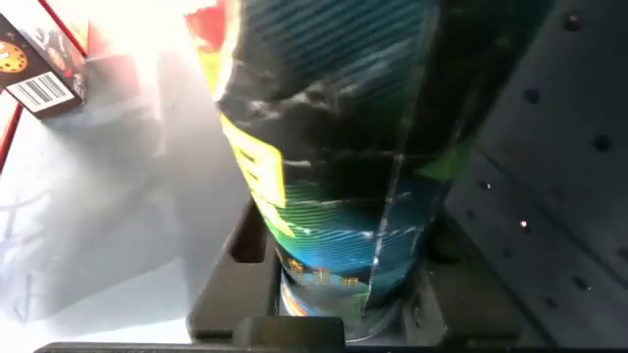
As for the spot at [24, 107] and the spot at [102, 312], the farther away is the spot at [24, 107].
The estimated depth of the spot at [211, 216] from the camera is 0.194 metres.
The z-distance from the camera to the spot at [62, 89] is 0.270 metres.
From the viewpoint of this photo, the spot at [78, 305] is 0.173 metres away.
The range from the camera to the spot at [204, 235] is 0.187 metres.
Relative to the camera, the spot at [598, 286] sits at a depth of 0.102 metres.
